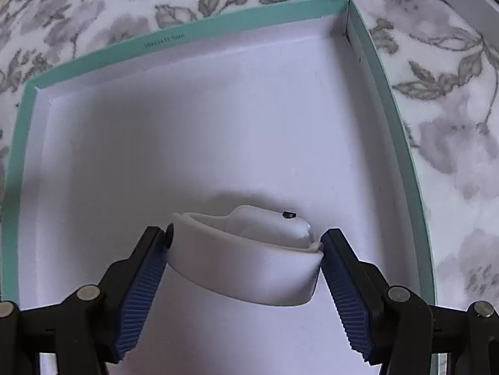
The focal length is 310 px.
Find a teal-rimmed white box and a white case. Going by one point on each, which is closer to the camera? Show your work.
Teal-rimmed white box: pixel (391, 98), depth ≈ 13.2 cm
White case: pixel (250, 264), depth ≈ 9.3 cm
Depths: 9.3 < 13.2
Closer: white case
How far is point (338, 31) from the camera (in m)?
0.177
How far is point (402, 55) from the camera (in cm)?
17.1
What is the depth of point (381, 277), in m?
0.081
